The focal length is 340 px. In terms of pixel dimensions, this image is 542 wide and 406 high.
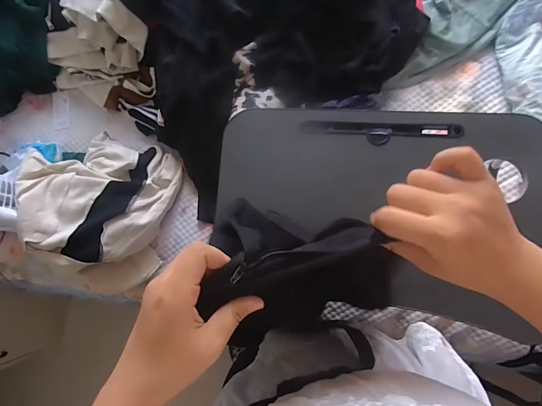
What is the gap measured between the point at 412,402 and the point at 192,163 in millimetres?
749

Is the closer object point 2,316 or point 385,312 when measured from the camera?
point 385,312

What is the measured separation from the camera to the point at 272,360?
0.459 meters

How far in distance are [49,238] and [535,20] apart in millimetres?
1312

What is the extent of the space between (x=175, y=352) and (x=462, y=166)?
0.256 m

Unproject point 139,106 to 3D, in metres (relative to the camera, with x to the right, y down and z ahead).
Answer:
(-0.376, -0.274, 0.956)

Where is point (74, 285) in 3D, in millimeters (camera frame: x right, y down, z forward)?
(-562, 236, 934)

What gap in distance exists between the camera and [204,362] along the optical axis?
252 millimetres

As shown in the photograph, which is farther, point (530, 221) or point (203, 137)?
point (203, 137)

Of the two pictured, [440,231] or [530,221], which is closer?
[440,231]

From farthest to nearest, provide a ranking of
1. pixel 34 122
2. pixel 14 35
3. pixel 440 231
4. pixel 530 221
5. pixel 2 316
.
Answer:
pixel 2 316 > pixel 34 122 > pixel 14 35 > pixel 530 221 > pixel 440 231

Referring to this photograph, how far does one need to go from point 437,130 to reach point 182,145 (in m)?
0.590

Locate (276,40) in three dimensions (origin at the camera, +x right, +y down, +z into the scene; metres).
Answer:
(0.010, -0.388, 0.829)

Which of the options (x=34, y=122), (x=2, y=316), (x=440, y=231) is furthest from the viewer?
(x=2, y=316)

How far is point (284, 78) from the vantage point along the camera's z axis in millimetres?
856

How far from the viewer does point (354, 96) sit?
894mm

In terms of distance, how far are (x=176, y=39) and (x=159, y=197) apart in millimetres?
394

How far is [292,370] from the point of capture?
0.400m

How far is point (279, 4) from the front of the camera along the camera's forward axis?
2.597 ft

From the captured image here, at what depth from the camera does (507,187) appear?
897 mm

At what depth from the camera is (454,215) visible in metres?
0.253

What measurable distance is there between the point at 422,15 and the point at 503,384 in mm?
921

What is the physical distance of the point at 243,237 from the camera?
29.2 cm
